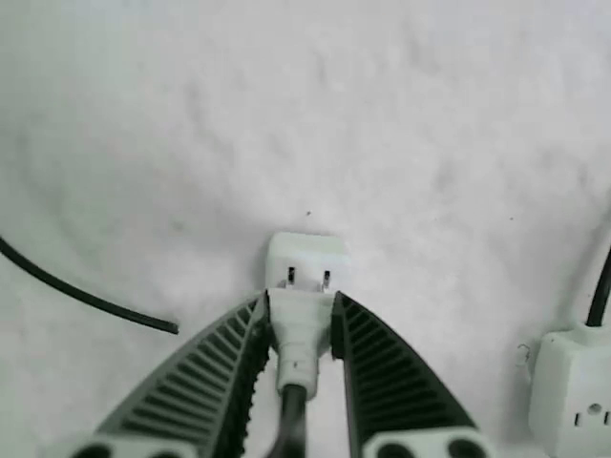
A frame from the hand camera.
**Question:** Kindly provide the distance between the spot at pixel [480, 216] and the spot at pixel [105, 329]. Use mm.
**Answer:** 157

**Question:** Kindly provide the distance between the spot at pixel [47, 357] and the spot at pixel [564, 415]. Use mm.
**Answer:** 213

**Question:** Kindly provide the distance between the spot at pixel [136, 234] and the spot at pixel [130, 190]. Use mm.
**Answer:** 17

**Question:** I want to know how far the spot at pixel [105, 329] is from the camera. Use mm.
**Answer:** 180

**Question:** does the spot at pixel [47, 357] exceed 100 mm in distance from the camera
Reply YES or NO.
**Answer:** YES

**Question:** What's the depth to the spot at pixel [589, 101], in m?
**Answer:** 0.147

